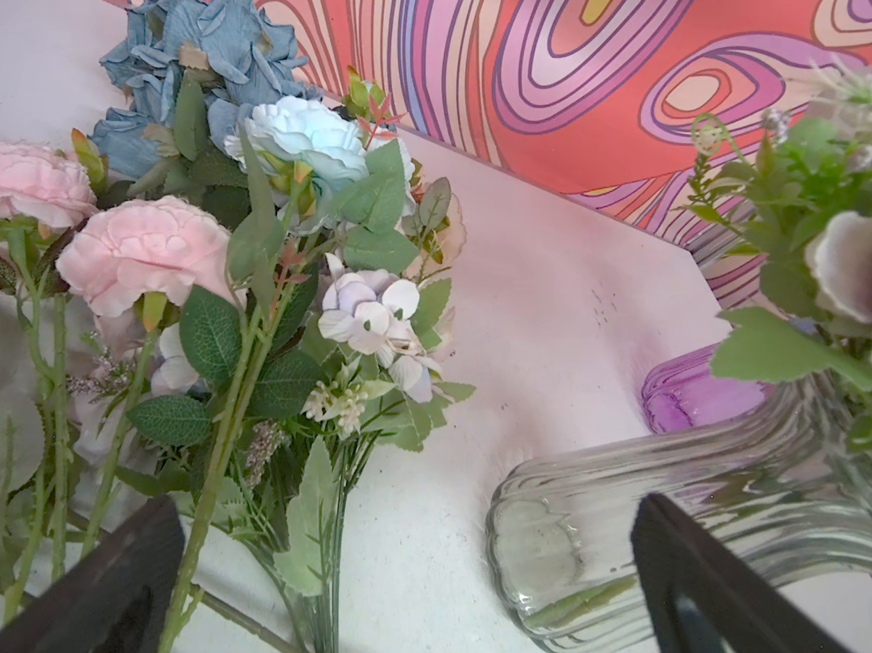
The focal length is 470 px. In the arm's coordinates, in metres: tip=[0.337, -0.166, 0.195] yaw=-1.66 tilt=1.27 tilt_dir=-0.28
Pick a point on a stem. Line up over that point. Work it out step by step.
Stem: at (149, 342)
Going straight down, the gripper lands at: (192, 640)
Error right in the picture ≈ -0.060 m
Error up in the picture ≈ 0.093 m
Picture right, in the arm's axes = (cos(yaw), sin(yaw)) = (cos(-1.66), sin(-1.66)) = (-0.089, -0.996)
Picture up, in the arm's axes = (-sin(yaw), cos(yaw)) = (0.996, -0.089)
Move = error right × picture right + error up × picture up = -0.060 × (-0.089, -0.996) + 0.093 × (0.996, -0.089) = (0.098, 0.051) m
Goal = tip + move = (0.337, -0.166) + (0.098, 0.051) = (0.435, -0.115) m
Distance to move = √(0.098² + 0.051²) = 0.110 m
Lined up to begin with (within 0.02 m)? 0.110 ≥ 0.02, so no
